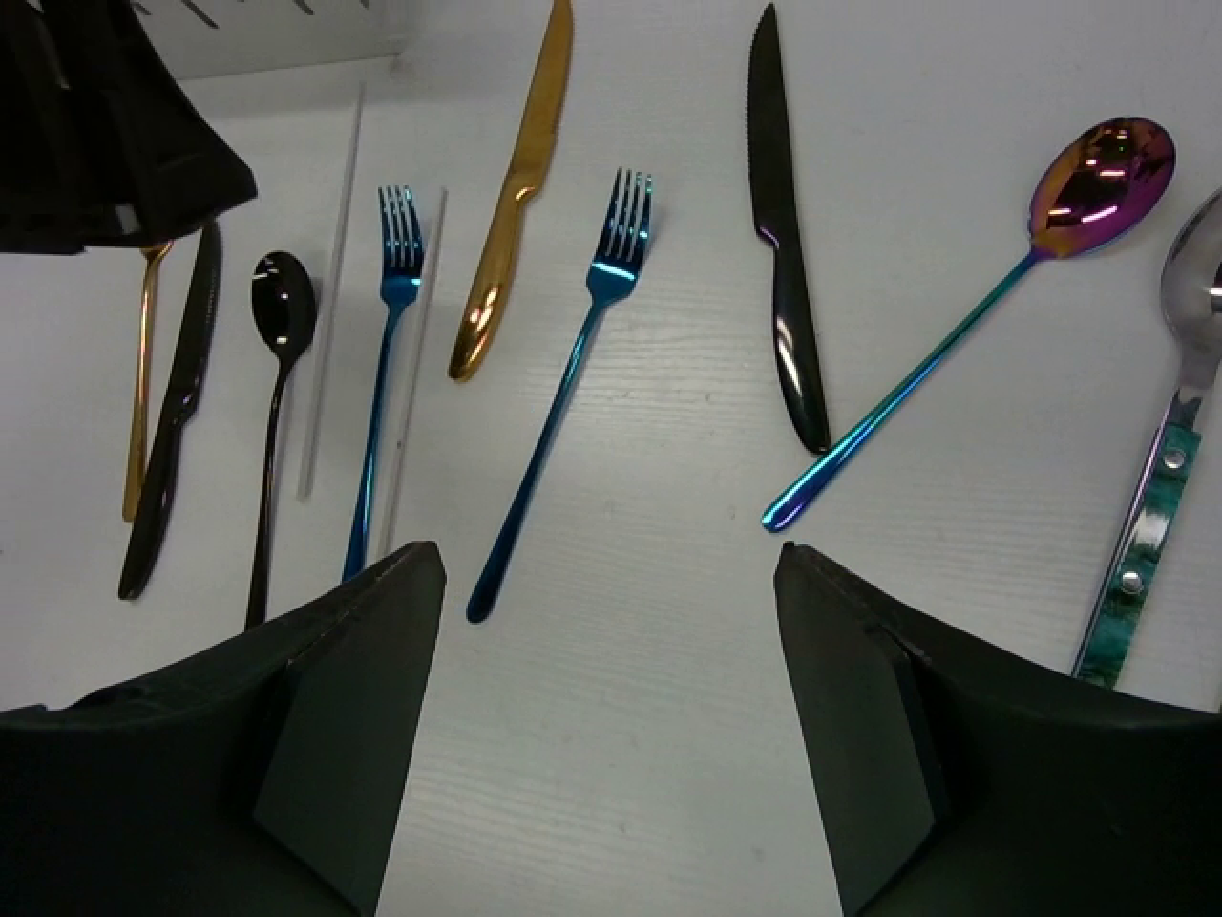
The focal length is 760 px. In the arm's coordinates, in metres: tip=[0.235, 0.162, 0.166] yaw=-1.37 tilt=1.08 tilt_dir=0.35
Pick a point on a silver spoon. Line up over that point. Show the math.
Silver spoon: at (1194, 262)
Spot straight below the gripper: (723, 588)
Offset right in the image: about 0.175 m
Offset up in the image: about 0.112 m
Image right, in the arm's axes = (cos(yaw), sin(yaw)) = (cos(-1.37), sin(-1.37)) = (0.199, -0.980)
Image up, in the arm's axes = (-sin(yaw), cos(yaw)) = (0.980, 0.199)
Move = offset right * image right + offset up * image up = 0.175 * (0.199, -0.980) + 0.112 * (0.980, 0.199) = (0.145, -0.149) m
Goal = tip + move = (0.235, 0.162) + (0.145, -0.149) = (0.380, 0.013) m
Distance to move = sqrt(0.145^2 + (-0.149)^2) = 0.208 m
Lined up before the move (within 0.02 m)? 0.208 >= 0.02, so no
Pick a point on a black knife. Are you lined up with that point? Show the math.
Black knife: at (188, 367)
Spot straight below the gripper: (723, 588)
Offset right in the image: about -0.283 m
Offset up in the image: about 0.120 m
Image right, in the arm's axes = (cos(yaw), sin(yaw)) = (cos(-1.37), sin(-1.37)) = (0.199, -0.980)
Image up, in the arm's axes = (-sin(yaw), cos(yaw)) = (0.980, 0.199)
Move = offset right * image right + offset up * image up = -0.283 * (0.199, -0.980) + 0.120 * (0.980, 0.199) = (0.061, 0.301) m
Goal = tip + move = (0.235, 0.162) + (0.061, 0.301) = (0.296, 0.463) m
Distance to move = sqrt(0.061^2 + 0.301^2) = 0.307 m
Lined up (within 0.02 m)? 0.307 >= 0.02, so no
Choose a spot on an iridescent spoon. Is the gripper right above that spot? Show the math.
Iridescent spoon: at (1110, 180)
Spot straight below the gripper: (723, 588)
Offset right in the image: about 0.150 m
Offset up in the image: about 0.145 m
Image right, in the arm's axes = (cos(yaw), sin(yaw)) = (cos(-1.37), sin(-1.37)) = (0.199, -0.980)
Image up, in the arm's axes = (-sin(yaw), cos(yaw)) = (0.980, 0.199)
Move = offset right * image right + offset up * image up = 0.150 * (0.199, -0.980) + 0.145 * (0.980, 0.199) = (0.172, -0.118) m
Goal = tip + move = (0.235, 0.162) + (0.172, -0.118) = (0.407, 0.044) m
Distance to move = sqrt(0.172^2 + (-0.118)^2) = 0.209 m
Lined up (within 0.02 m)? 0.209 >= 0.02, so no
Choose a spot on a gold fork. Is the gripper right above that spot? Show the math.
Gold fork: at (146, 342)
Spot straight below the gripper: (723, 588)
Offset right in the image: about -0.317 m
Offset up in the image: about 0.138 m
Image right, in the arm's axes = (cos(yaw), sin(yaw)) = (cos(-1.37), sin(-1.37)) = (0.199, -0.980)
Image up, in the arm's axes = (-sin(yaw), cos(yaw)) = (0.980, 0.199)
Move = offset right * image right + offset up * image up = -0.317 * (0.199, -0.980) + 0.138 * (0.980, 0.199) = (0.072, 0.338) m
Goal = tip + move = (0.235, 0.162) + (0.072, 0.338) = (0.307, 0.500) m
Distance to move = sqrt(0.072^2 + 0.338^2) = 0.346 m
Lined up (within 0.02 m)? 0.346 >= 0.02, so no
